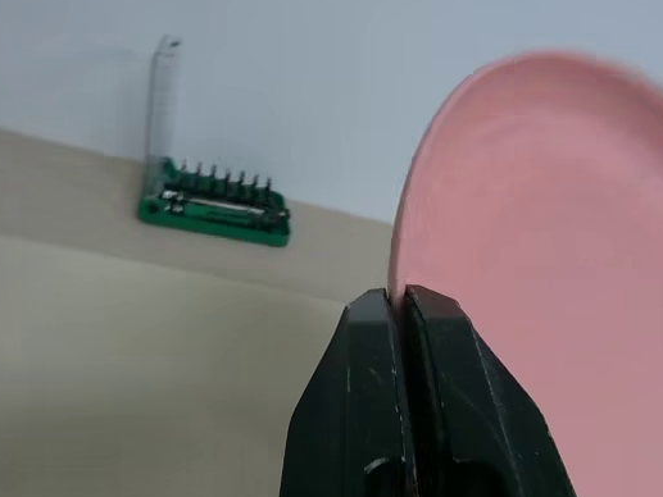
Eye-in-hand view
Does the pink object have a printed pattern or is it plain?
The pink object is plain, with no printed pattern visible.
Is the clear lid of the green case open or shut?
The clear lid is open and standing upright.
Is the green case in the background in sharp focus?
No, the green case looks somewhat blurry.
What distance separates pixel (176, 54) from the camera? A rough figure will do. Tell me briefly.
Depth: 505 mm.
